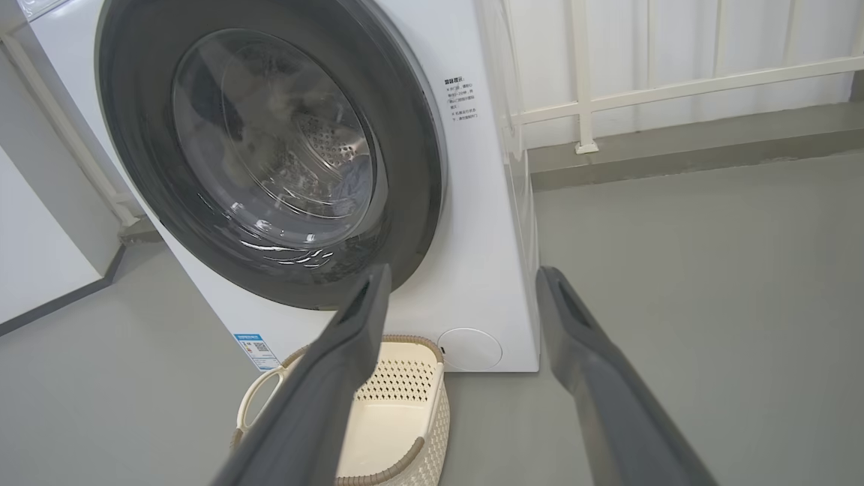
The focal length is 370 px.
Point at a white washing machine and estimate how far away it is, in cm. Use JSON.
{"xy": [283, 82], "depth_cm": 43.5}
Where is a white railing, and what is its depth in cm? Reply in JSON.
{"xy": [860, 61], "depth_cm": 90.5}
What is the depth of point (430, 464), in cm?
43.3
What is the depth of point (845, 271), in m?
0.62
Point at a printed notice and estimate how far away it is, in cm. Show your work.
Pixel: (460, 97)
Endpoints: (456, 76), (465, 119)
Span in the image = sqrt((465 - 456)^2 + (119 - 76)^2) = 44 px
Physical span ≈ 4.5 cm
Depth = focal length * physical span / span in the image = 370 * 4.5 / 44 = 37.8 cm
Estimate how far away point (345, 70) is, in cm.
37.7
